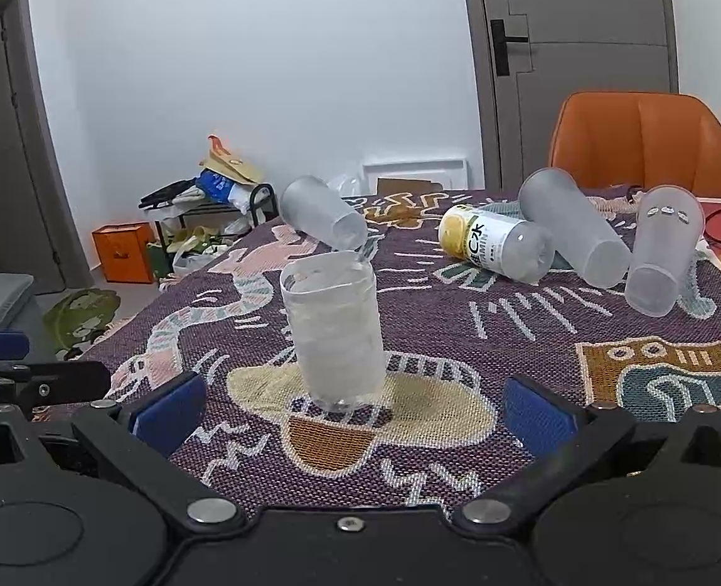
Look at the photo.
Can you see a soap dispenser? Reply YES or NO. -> NO
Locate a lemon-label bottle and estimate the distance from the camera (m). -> <497, 240>, 0.45 m
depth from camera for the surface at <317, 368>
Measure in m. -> It's 0.32 m away.
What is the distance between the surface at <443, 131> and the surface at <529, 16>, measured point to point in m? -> 0.62 m
